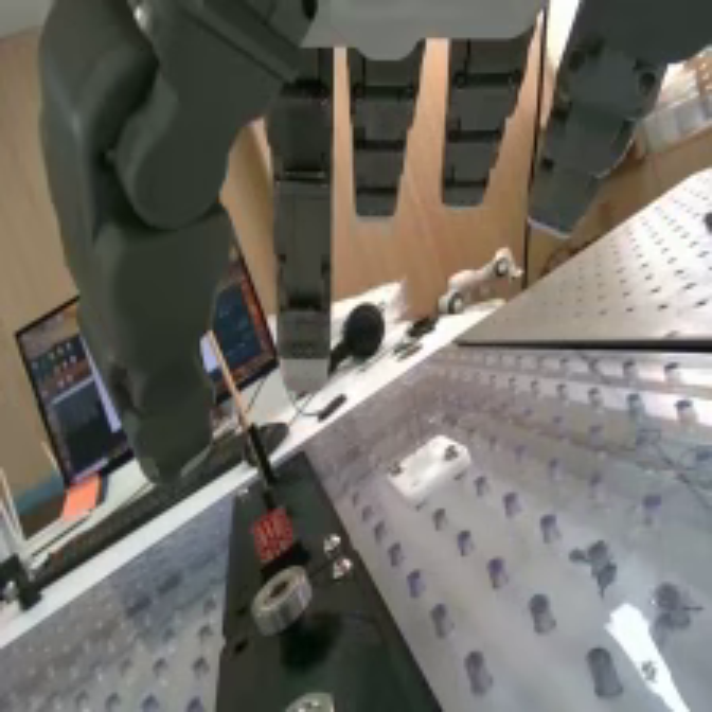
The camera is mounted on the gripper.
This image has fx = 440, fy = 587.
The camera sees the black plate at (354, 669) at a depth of 14.0 cm.
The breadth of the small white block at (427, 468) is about 2.2 cm.
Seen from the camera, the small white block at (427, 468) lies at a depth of 23.5 cm.
